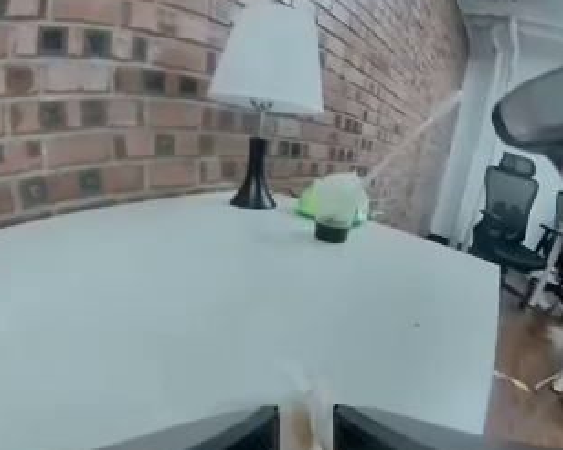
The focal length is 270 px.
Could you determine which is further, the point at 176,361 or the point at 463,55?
the point at 463,55

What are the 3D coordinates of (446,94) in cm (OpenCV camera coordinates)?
(142.1, -120.3, 214.5)

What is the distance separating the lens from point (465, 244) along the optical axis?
2.669 m

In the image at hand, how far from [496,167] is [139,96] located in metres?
2.470

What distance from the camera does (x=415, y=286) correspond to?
0.969ft

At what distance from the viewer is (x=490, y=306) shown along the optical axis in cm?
26.4

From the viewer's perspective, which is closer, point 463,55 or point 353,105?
point 353,105

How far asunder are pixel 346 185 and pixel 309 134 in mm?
445

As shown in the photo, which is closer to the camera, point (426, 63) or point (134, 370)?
point (134, 370)

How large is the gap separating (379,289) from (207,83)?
1.804 ft

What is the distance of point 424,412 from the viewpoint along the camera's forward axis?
0.429ft

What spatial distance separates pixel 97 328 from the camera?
0.182m

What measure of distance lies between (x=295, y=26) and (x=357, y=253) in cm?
38.6

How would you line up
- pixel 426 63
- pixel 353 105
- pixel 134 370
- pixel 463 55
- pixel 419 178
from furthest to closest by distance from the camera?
pixel 463 55, pixel 419 178, pixel 426 63, pixel 353 105, pixel 134 370

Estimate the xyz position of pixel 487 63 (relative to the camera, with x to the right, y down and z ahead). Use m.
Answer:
(2.182, -1.873, 2.433)

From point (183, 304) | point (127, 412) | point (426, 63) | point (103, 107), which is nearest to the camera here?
point (127, 412)

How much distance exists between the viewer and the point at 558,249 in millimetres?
1529

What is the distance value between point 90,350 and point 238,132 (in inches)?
23.92

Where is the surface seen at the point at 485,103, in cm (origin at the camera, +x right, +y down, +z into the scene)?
(217.3, -141.5, 252.4)

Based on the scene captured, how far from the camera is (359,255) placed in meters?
0.372

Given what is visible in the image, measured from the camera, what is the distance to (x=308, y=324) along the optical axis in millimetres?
214

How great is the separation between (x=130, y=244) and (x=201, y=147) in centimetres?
34.3

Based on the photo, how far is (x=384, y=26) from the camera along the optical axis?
1059 millimetres
